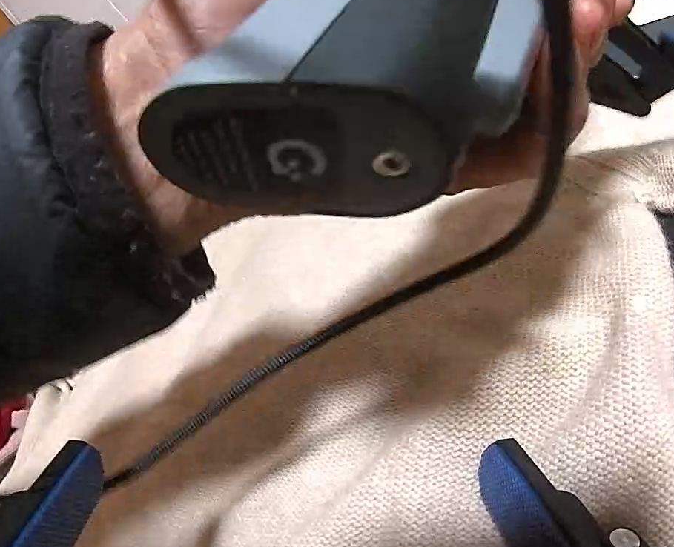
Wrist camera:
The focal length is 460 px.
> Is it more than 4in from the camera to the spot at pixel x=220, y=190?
no
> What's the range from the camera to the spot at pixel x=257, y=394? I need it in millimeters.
Its depth is about 197mm.
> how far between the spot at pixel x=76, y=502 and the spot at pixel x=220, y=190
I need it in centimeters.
8.2cm or so.
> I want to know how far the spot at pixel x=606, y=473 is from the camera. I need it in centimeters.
That's 9.0cm.
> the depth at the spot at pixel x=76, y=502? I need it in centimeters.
I'd estimate 8.5cm.
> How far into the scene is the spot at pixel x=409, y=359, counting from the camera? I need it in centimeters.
Estimated at 16.1cm.
